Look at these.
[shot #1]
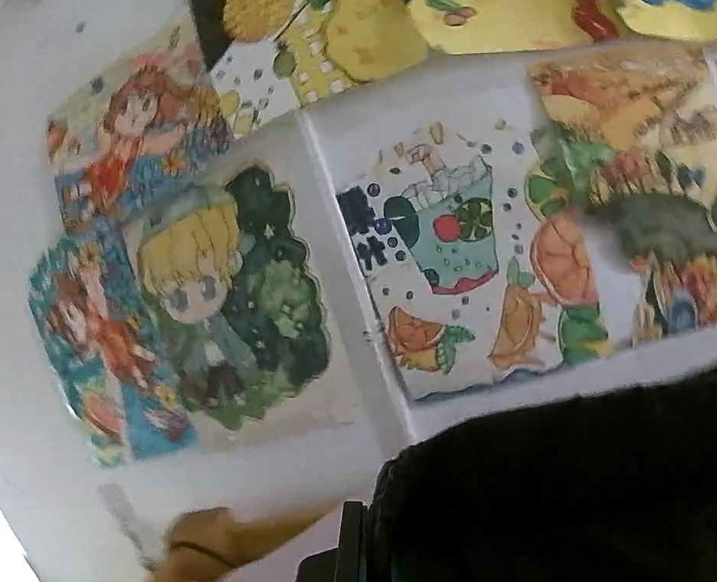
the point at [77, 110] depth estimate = 59.5 cm.
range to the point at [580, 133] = 48.3 cm.
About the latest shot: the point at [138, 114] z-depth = 57.6 cm.
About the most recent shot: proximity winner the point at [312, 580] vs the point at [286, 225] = The point at [312, 580].
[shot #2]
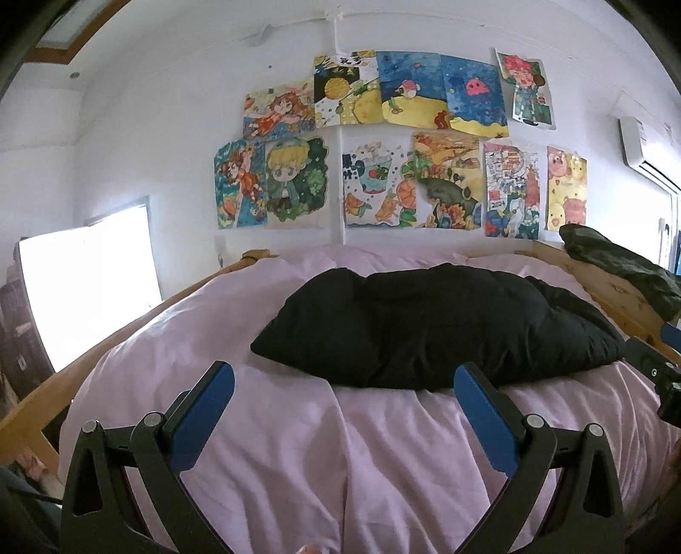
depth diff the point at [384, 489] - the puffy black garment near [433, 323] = -11.4 cm.
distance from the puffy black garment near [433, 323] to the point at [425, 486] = 16.6 cm.
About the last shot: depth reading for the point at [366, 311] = 31.3 cm.
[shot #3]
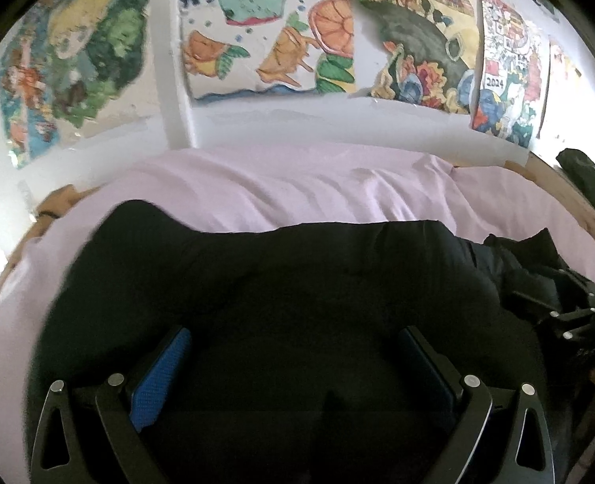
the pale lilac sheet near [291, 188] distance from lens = 24.2 cm.
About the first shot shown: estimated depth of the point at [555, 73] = 47.9 cm.
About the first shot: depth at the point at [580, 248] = 50.2 cm.
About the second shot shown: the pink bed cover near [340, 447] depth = 18.4 cm.
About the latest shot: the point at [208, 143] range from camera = 37.0 cm.
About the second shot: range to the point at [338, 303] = 32.9 cm.
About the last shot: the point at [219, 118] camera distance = 34.3 cm.
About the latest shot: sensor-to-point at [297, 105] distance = 34.5 cm.
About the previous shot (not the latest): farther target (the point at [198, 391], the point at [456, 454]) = The point at [456, 454].
